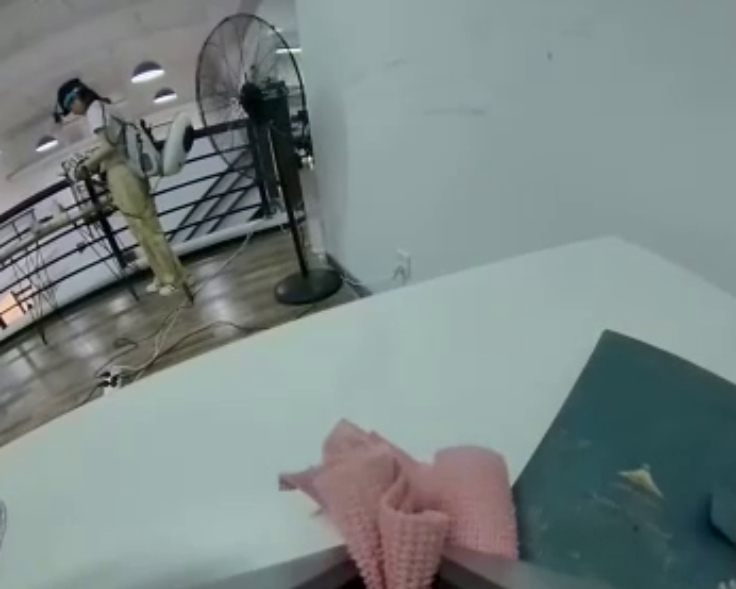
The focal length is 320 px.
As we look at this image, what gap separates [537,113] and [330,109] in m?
1.279

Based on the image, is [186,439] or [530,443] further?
[186,439]

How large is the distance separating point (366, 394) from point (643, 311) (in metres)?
0.246

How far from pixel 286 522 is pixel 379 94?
4.285 feet

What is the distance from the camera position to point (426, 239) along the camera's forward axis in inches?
42.95

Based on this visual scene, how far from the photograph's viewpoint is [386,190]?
4.223ft

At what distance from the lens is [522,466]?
0.119 meters

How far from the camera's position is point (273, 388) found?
0.189m

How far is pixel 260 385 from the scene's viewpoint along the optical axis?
19.2 centimetres

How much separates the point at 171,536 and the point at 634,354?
273mm

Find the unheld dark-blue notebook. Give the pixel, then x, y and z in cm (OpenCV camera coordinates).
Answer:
(666, 462), at (13.3, 6.5, 9.5)

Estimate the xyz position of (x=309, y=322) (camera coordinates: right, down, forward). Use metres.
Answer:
(-0.046, 0.021, 0.253)

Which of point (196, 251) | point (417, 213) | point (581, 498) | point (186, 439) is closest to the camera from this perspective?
point (581, 498)

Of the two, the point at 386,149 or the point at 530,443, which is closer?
the point at 530,443

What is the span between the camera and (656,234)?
406mm

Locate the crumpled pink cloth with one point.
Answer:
[403,505]

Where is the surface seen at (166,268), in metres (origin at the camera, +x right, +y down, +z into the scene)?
(-1.433, -0.240, 2.208)

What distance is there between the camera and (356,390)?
17.8cm

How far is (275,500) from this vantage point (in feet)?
0.396
